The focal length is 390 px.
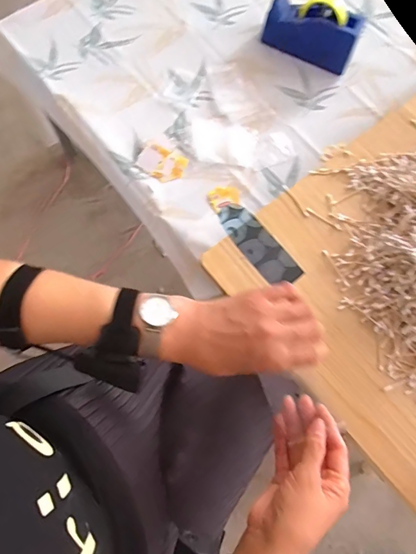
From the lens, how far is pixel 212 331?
1.191 ft

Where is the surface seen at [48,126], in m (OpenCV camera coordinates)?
(-0.526, -0.497, 1.284)

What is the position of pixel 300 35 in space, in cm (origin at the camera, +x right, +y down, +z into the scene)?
(19.9, -52.0, 82.8)

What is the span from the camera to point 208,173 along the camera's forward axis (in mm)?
770

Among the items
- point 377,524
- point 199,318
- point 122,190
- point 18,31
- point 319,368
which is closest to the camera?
point 199,318

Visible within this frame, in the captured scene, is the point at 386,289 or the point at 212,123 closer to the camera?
the point at 386,289

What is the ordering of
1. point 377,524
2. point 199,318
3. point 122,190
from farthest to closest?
point 377,524
point 122,190
point 199,318

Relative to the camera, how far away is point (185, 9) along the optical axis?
0.902m

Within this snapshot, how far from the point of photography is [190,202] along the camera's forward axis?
74.3 centimetres

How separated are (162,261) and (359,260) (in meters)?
0.689

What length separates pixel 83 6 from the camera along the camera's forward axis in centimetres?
88.3

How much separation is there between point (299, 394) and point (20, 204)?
113.8 cm

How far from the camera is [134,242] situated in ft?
4.062

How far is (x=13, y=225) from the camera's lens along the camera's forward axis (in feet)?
4.079

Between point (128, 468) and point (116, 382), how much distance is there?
100mm

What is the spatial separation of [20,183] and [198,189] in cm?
79.7

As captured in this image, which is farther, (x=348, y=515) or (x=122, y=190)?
(x=348, y=515)

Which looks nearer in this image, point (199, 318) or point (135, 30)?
point (199, 318)

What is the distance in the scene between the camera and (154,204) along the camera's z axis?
0.742 m

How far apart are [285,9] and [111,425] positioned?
0.868 m

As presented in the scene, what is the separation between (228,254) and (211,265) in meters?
0.036

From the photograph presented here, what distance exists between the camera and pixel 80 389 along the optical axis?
0.475 meters

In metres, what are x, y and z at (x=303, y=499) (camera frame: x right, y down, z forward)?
(0.087, 0.203, 0.358)
